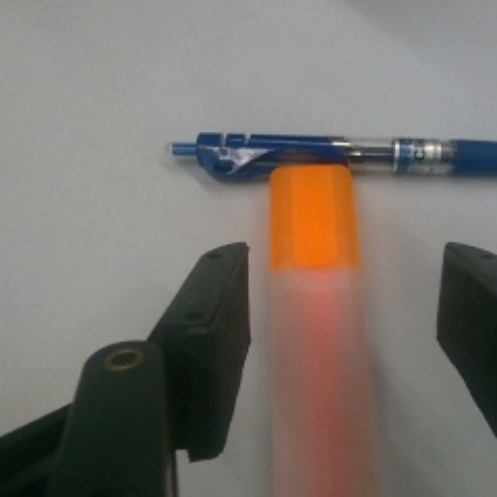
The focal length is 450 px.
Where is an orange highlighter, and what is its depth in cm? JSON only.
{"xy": [324, 442], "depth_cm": 10.9}
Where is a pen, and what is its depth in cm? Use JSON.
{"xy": [239, 158], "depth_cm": 14.9}
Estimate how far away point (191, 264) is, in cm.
14.1
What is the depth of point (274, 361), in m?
0.123
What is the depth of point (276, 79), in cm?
17.3
